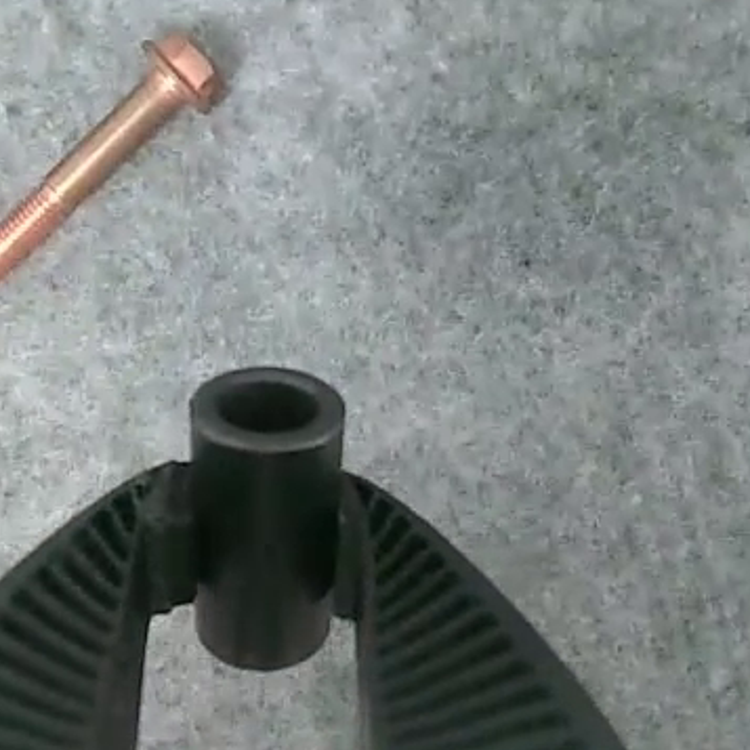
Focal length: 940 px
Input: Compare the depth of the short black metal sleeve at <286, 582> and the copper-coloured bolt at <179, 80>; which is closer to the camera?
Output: the short black metal sleeve
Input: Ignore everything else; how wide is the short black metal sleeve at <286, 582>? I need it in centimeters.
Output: 2 cm
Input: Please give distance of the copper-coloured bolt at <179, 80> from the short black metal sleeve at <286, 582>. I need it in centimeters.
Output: 12 cm
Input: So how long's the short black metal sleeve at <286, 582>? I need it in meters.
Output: 0.04 m
